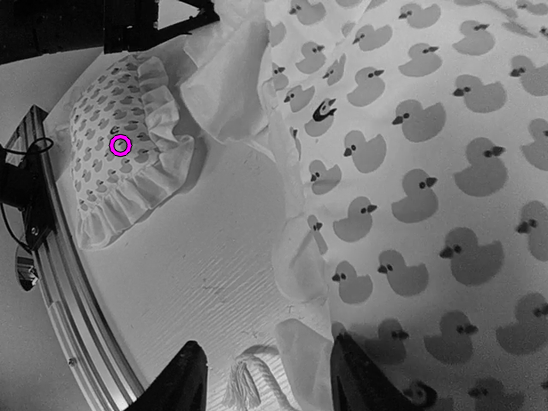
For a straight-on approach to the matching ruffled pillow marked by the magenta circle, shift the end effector 0.152 meters to the left and 0.024 meters up.
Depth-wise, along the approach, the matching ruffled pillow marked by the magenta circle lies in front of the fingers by 0.210 meters.
